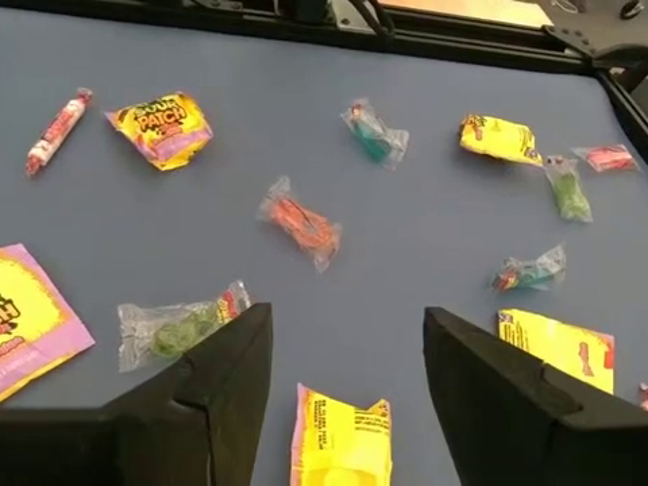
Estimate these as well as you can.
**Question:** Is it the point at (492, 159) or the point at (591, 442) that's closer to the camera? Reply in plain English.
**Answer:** The point at (591, 442), by the look of it.

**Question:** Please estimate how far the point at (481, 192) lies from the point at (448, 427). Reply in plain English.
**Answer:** They're about 32.3 cm apart.

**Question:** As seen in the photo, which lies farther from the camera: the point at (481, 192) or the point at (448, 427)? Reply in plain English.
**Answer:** I'd go with the point at (481, 192).

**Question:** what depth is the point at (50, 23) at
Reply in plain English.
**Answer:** 38.8 cm, roughly.

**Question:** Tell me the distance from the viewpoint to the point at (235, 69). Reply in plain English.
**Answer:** That's 40.8 cm.

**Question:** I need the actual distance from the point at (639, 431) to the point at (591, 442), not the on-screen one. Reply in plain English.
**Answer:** Roughly 0.8 cm.

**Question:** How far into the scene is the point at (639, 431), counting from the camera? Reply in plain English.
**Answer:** I'd say 4.7 cm.

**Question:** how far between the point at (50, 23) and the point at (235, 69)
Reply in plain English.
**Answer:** It comes to 17.1 cm.

